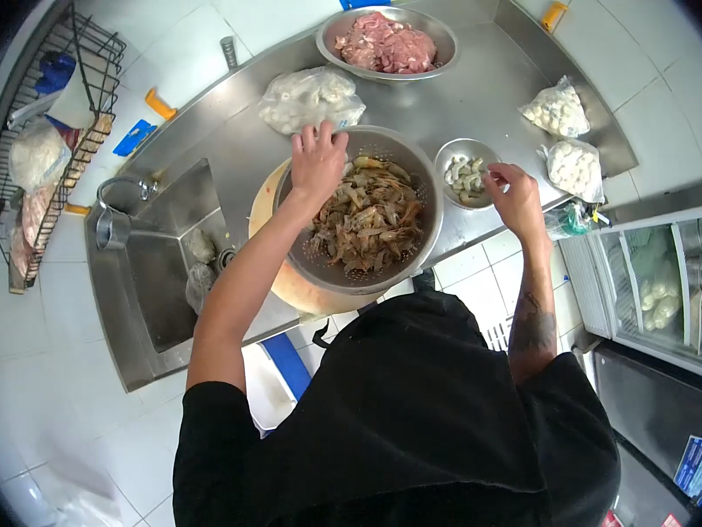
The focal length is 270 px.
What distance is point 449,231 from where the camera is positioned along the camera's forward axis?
629 mm

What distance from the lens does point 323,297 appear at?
0.55 metres

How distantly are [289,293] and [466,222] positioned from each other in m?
0.45

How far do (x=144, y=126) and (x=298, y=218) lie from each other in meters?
0.68

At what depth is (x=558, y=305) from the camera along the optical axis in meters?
1.27

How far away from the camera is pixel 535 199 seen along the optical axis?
31.2 cm

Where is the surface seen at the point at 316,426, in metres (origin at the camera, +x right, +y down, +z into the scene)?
(-0.037, 0.171, 0.248)

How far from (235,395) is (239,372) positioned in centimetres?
3.1

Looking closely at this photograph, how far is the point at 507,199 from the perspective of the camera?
33.2cm

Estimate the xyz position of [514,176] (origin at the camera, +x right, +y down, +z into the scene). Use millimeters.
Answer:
(229, -124, 319)

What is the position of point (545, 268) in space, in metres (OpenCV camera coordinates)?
(0.277, 0.005, 0.314)

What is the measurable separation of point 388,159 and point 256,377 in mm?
1772

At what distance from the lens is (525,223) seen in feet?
1.04

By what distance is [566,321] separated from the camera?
1.26 metres

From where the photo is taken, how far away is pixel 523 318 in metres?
0.35

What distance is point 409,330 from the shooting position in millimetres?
358
